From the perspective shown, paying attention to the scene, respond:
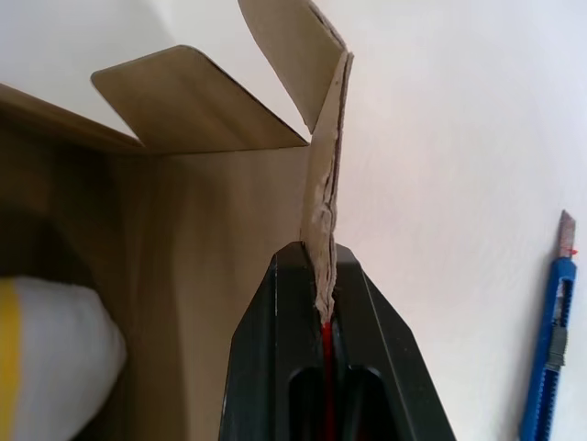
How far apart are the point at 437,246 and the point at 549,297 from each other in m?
0.070

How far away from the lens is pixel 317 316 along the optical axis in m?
0.063

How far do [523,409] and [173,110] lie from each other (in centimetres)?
22.2

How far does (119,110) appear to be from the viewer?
0.411 feet

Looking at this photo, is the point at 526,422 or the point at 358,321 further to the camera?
the point at 526,422

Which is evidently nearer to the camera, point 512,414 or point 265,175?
point 265,175

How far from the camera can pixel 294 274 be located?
0.071 meters

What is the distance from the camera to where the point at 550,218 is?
0.671ft

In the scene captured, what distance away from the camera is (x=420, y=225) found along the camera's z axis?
7.69 inches

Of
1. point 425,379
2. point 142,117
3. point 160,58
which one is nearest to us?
point 425,379

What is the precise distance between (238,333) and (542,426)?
199mm

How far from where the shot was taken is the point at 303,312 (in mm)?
63

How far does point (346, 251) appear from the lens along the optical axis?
7.8 cm

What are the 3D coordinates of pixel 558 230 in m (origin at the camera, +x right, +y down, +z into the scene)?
(0.155, 0.007, 0.204)

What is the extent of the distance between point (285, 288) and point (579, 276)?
0.700ft

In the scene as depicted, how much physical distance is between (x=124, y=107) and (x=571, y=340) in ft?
0.812

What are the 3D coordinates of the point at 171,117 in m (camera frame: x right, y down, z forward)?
(-0.041, -0.035, 0.124)

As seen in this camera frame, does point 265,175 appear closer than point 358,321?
No

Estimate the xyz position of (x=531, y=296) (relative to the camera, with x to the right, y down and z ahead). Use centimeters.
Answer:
(13.5, 4.3, 19.6)

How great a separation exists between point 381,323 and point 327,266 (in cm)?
1.4

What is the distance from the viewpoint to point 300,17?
0.068m

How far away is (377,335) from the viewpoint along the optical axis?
0.061 metres

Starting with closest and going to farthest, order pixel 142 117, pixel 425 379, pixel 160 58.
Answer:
pixel 425 379, pixel 160 58, pixel 142 117
